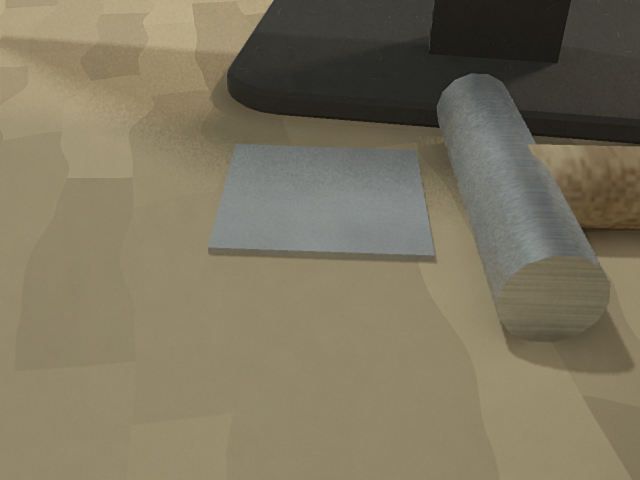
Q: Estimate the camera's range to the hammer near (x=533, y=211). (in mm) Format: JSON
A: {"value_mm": 182}
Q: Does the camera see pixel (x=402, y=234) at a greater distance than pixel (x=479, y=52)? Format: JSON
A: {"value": false}
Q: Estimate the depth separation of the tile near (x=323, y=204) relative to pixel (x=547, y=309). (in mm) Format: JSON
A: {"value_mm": 53}
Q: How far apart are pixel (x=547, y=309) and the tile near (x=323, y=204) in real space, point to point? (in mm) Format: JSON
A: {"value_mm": 80}
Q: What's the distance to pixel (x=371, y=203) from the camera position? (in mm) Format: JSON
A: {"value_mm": 230}
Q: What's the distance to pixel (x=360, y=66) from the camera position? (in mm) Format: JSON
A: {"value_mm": 305}
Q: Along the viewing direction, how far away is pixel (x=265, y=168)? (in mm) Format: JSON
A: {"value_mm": 247}
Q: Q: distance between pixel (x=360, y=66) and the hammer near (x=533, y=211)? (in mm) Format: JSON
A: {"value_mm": 144}
